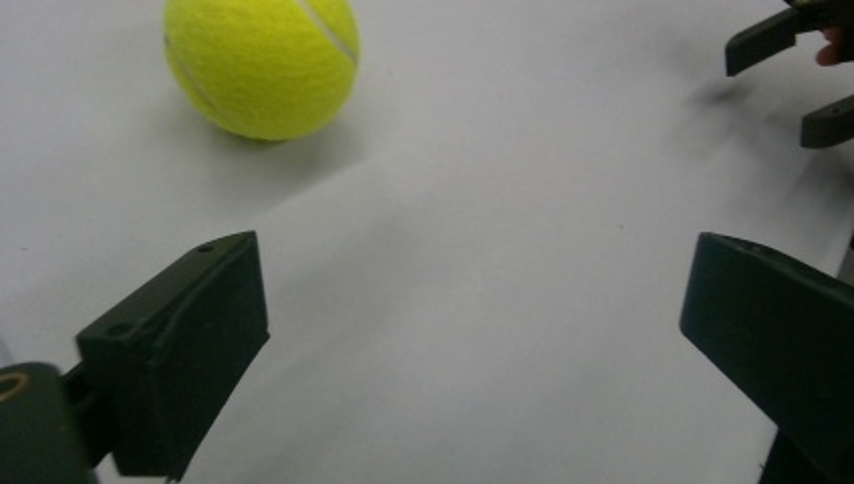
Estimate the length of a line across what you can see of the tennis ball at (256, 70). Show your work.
Actual span ~ 6.0 cm
Endpoints: (172, 70), (355, 70)
Span in pixels = 355 - 172 = 183 px
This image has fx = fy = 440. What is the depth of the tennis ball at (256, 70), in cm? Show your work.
Depth = focal length * actual span / span in pixels = 440 * 6.0 / 183 = 14.4 cm
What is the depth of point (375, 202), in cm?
18.5
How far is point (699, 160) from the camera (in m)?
0.268
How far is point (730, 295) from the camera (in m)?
0.082
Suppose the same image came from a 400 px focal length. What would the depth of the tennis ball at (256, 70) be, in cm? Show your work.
Depth = focal length * actual span / span in pixels = 400 * 6.0 / 183 = 13.1 cm
